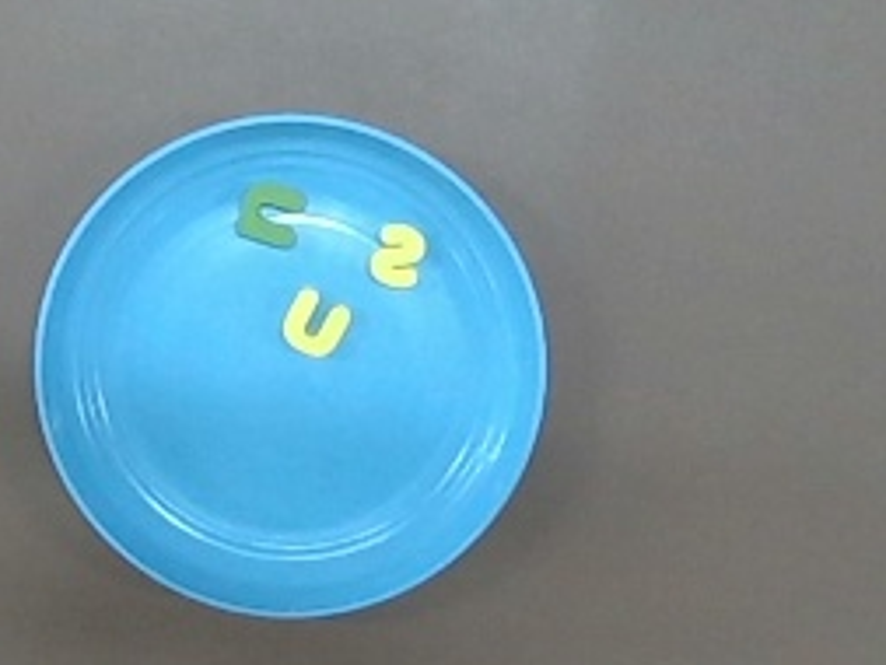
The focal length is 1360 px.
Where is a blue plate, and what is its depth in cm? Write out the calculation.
Location: (288, 334)
Edges: (36, 365), (544, 365)
Span in the image = 544 - 36 = 508 px
Physical span ≈ 19.7 cm
Depth = focal length × physical span / span in the image = 1360 × 19.7 / 508 = 52.7 cm
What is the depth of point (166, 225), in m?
0.532
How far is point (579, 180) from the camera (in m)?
0.538
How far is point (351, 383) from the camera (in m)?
0.544
